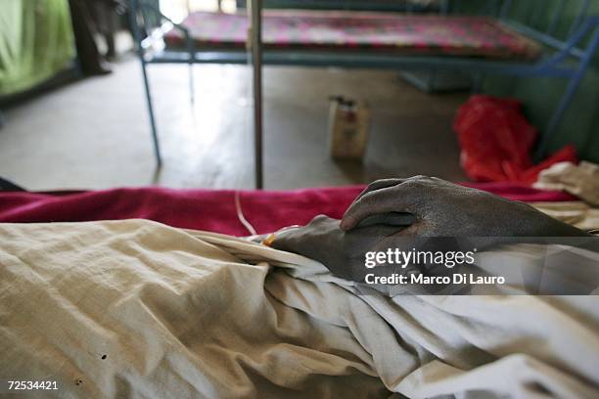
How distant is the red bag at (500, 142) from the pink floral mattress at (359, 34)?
I get 2.6 ft.
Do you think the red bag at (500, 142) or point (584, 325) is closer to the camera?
Point (584, 325) is the nearer one.
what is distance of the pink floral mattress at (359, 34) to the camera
Approximately 6.7 ft.
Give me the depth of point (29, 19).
Somewhere near 7.6 ft.
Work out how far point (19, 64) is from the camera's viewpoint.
It's 7.5 ft away.
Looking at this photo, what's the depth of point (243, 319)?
Estimated at 2.8 ft.
